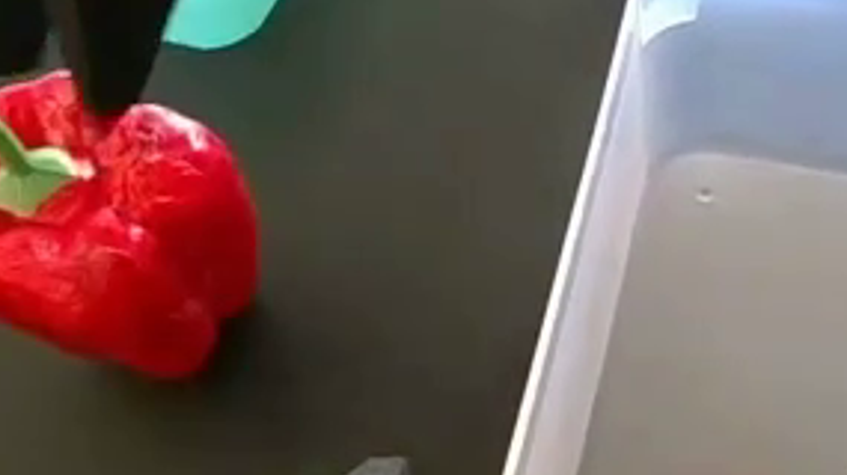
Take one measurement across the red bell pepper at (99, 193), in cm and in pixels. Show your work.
Physical size ≈ 5.9 cm
Endpoints: (39, 337), (136, 108)
Size in the image = √((136 - 39)² + (337 - 108)²) = 249 px
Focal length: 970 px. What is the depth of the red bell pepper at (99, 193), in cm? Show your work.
Depth = focal length × physical size / size in the image = 970 × 5.9 / 249 = 23.0 cm
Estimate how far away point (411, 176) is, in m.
0.301
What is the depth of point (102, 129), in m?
0.224
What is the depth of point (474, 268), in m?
0.284
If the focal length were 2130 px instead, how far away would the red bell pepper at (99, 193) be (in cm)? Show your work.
Depth = focal length × physical size / size in the image = 2130 × 5.9 / 249 = 50.5 cm
